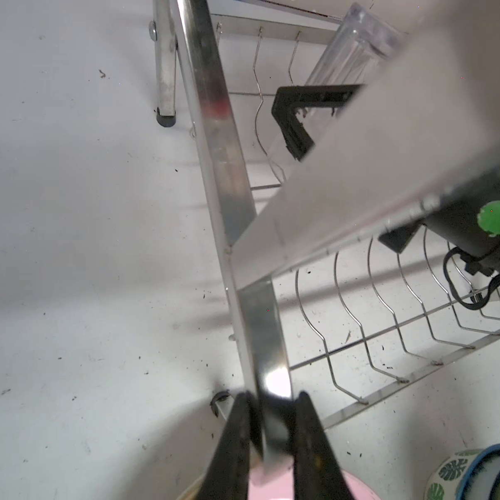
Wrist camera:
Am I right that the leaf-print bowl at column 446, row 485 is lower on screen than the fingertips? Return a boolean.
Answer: True
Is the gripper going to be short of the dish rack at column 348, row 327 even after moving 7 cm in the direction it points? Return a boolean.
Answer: True
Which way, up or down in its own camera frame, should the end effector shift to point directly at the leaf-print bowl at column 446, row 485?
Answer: down
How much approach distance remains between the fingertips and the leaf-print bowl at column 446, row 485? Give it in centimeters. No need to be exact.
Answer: 5
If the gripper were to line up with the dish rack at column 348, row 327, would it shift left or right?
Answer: right
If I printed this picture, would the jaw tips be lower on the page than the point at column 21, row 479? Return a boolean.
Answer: False
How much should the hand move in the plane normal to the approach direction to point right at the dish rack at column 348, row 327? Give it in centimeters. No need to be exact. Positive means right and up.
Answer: (7, -9)
